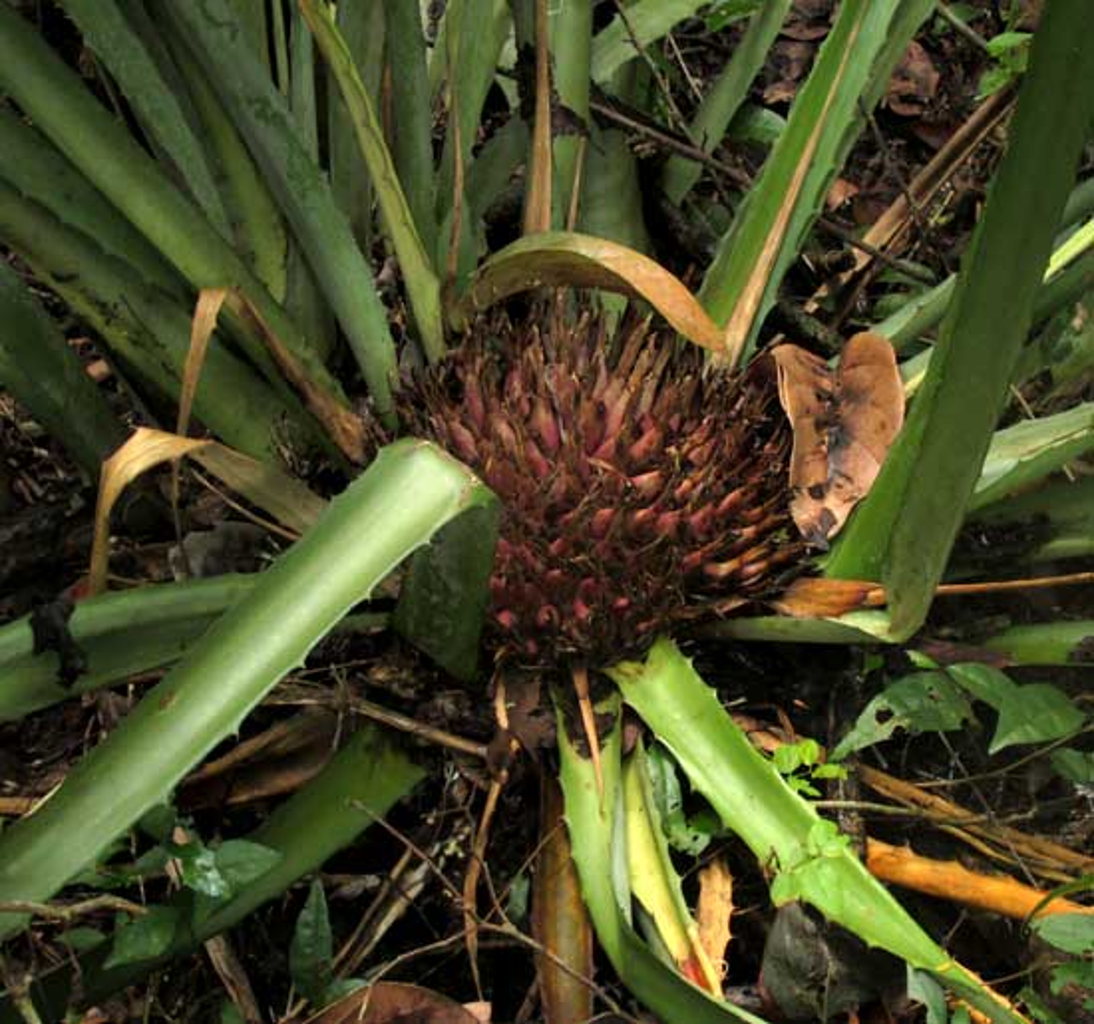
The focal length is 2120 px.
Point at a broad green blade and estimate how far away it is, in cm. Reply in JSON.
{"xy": [780, 820], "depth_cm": 88.2}
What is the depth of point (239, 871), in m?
0.874
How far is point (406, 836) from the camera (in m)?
0.989
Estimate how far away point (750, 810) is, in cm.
88.9
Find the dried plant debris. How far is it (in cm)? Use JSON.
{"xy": [838, 428], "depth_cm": 100.7}
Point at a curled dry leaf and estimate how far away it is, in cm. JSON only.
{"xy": [587, 273], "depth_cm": 93.0}
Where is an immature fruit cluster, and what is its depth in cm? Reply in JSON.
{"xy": [613, 478], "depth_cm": 94.8}
